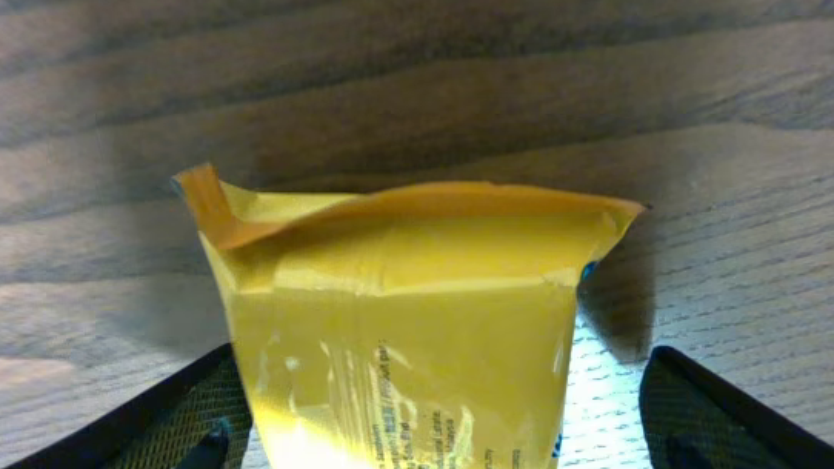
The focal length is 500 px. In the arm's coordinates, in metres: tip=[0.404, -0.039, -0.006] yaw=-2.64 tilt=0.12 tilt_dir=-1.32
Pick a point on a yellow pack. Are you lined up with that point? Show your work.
Yellow pack: pixel (397, 288)
Going straight down, the gripper lands at: (439, 371)
Offset right in the picture ≈ -0.006 m
Offset up in the picture ≈ 0.030 m
Picture right, in the arm's axes = (cos(yaw), sin(yaw)) = (cos(-2.64), sin(-2.64)) = (-0.877, -0.481)
Picture up, in the arm's axes = (-sin(yaw), cos(yaw)) = (0.481, -0.877)
Move = offset right × picture right + offset up × picture up = -0.006 × (-0.877, -0.481) + 0.030 × (0.481, -0.877) = (0.020, -0.023) m
Goal = tip + move = (0.404, -0.039) + (0.020, -0.023) = (0.424, -0.062) m
Length of the move = √(0.020² + (-0.023)²) = 0.030 m
Lined up (within 0.02 m)? 0.030 ≥ 0.02, so no
